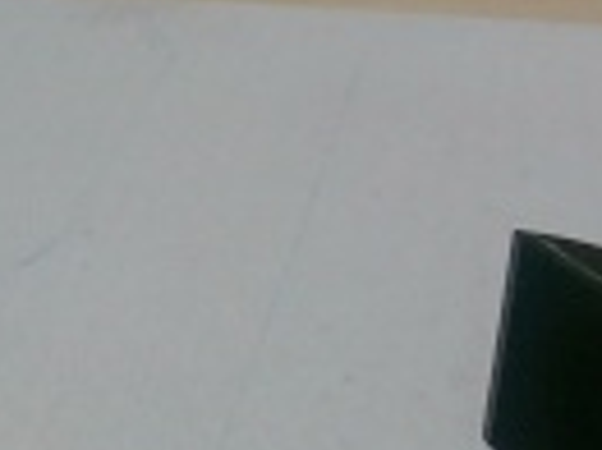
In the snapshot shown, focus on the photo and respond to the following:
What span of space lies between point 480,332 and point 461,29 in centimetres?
17.0

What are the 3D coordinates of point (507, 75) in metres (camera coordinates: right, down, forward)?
(0.069, -0.052, 0.382)

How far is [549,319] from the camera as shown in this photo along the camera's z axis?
10.4cm

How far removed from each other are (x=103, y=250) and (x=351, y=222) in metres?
0.075

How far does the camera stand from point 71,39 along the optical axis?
1.357 feet

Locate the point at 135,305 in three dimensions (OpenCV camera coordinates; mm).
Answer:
(-47, 23, 281)

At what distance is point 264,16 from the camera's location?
1.397ft

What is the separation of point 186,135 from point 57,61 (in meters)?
0.080

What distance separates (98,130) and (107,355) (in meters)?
0.118

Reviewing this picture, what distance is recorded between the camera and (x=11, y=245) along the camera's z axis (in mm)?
302

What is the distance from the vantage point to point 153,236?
306 mm

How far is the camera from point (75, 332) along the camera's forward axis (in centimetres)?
27.1

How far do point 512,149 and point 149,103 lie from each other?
0.125 m

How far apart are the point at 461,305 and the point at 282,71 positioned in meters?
0.141

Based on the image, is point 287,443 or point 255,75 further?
point 255,75

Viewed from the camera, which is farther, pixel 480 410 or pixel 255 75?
pixel 255 75

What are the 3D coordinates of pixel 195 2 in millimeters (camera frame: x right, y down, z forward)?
(-46, -95, 436)

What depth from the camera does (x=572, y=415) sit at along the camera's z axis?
101 millimetres

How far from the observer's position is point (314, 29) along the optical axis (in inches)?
16.34

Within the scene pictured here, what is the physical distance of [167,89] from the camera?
377 millimetres
